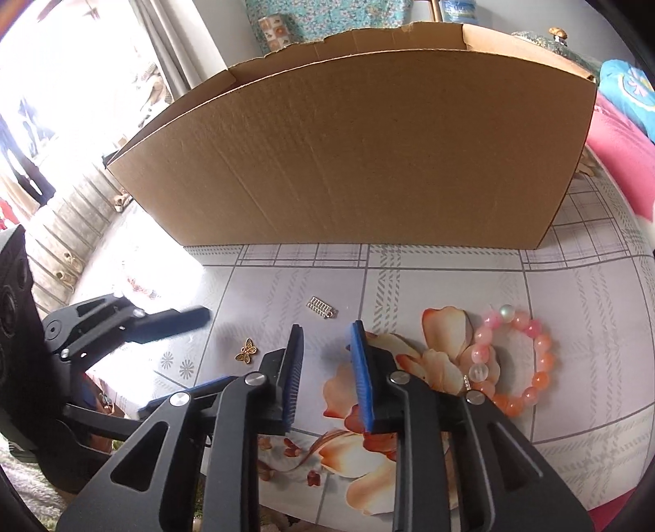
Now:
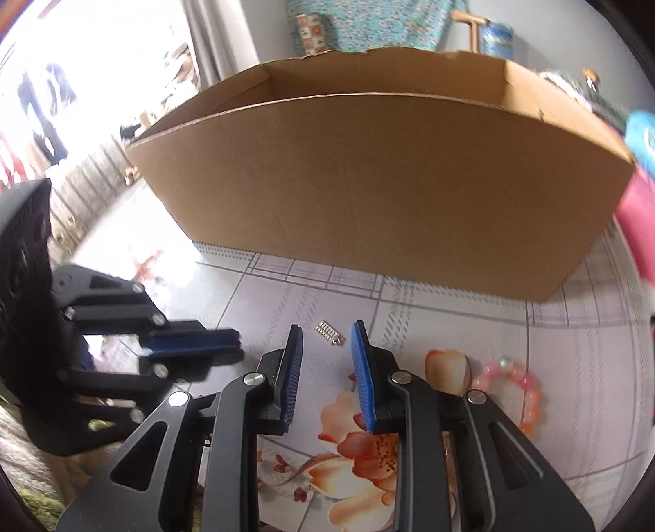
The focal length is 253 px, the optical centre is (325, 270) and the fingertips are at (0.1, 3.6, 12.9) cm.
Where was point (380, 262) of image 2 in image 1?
[363, 231]
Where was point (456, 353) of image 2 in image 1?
[453, 309]
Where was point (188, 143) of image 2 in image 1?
[161, 147]
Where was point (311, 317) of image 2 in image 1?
[302, 295]
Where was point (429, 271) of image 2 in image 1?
[412, 233]
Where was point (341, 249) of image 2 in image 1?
[321, 223]
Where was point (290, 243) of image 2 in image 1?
[273, 227]
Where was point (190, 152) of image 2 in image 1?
[164, 155]
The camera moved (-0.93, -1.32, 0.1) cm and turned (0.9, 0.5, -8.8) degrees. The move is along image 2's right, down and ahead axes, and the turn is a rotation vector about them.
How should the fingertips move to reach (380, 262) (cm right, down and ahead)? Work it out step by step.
Match in image 1: (363, 231)
Lens distortion: small
Corrected for the turn = (363, 231) rotated by (-0.9, -0.5, 8.8) degrees = (366, 241)
Parallax in y = 241 - 262 = -21 px
Pixels from centre = 241 - 270 = -29 px
Depth = (focal length * move down - pixels from centre * move ahead) / parallax = (253 * (-1.32) - (-29) * 0.1) / (-21) = (-333.96 - (-2.9)) / (-21) = -331.06 / (-21) = 15.8 cm
Right of the camera = (x - centre x) * depth / focal length = (380 - 325) * 15.8 / 253 = 3.4 cm
Down from the camera = (y - centre y) * depth / focal length = (262 - 270) * 15.8 / 253 = -0.5 cm
Offset = (right, down, depth) - fingertips = (3.4, -0.5, 15.8) - (0.1, 3.6, 12.9) = (3.3, -4.1, 2.9) cm
Between the fingers? no
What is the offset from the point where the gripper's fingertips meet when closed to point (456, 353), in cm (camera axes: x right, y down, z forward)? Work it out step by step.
Match in image 1: (453, 309)
Lens distortion: too large to triangulate
Depth ≈ 12.0 cm
Right of the camera ≈ 7.2 cm
Down from the camera ≈ 4.6 cm
Offset = (right, down, depth) - fingertips = (7.2, 4.6, 12.0) - (0.1, 3.6, 12.9) = (7.1, 1.0, -0.9) cm
Between the fingers? no
